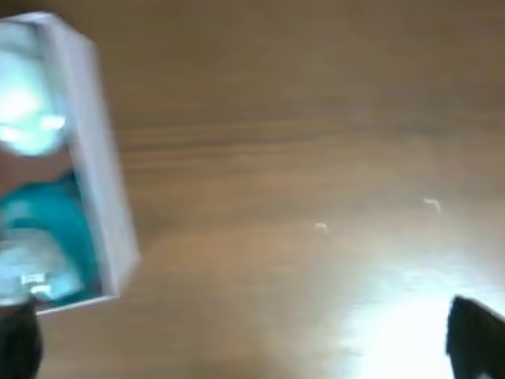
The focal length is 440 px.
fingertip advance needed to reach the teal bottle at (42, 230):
14.4 cm.
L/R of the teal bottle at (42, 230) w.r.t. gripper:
Left.
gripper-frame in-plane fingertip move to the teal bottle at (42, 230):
Left 10.9 cm; down 6.8 cm.
